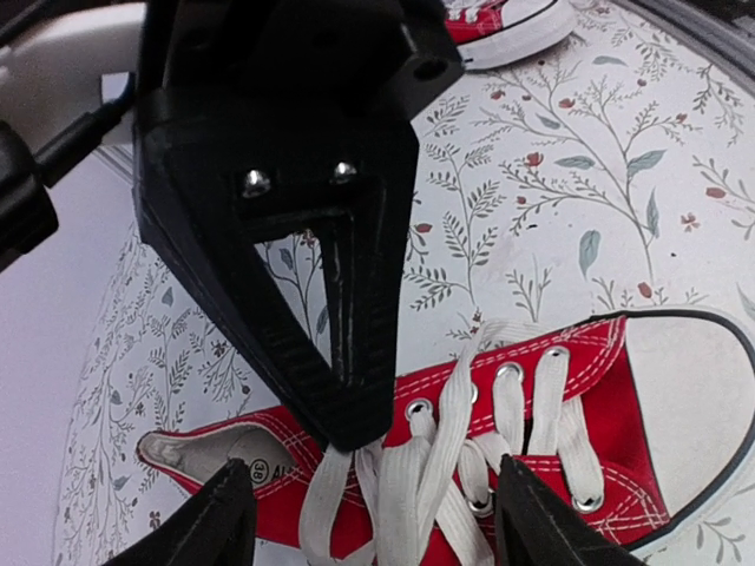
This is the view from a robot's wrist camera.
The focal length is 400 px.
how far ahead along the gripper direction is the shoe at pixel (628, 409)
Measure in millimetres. 11 millimetres
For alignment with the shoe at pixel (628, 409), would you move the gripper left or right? right
